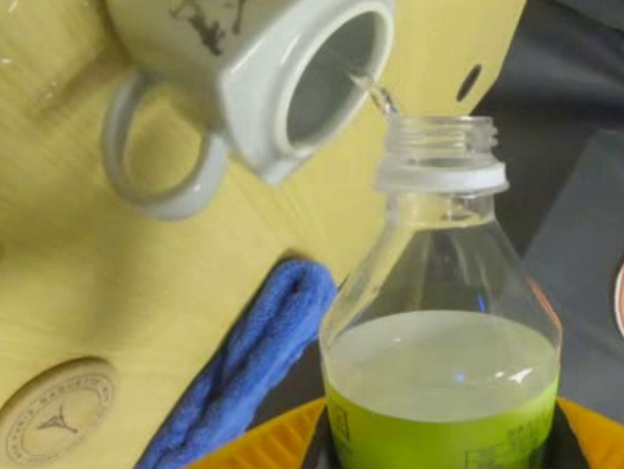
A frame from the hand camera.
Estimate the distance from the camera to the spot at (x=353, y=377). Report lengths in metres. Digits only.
0.110
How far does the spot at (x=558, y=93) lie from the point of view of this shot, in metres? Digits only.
0.845
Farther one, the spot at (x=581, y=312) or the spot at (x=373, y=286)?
spot at (x=581, y=312)
